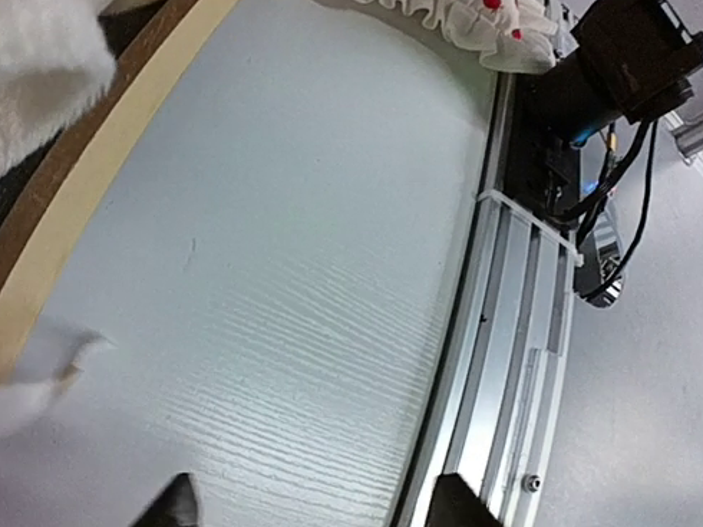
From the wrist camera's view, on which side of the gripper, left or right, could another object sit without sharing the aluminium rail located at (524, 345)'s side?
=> left
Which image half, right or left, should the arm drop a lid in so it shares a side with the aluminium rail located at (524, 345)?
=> right
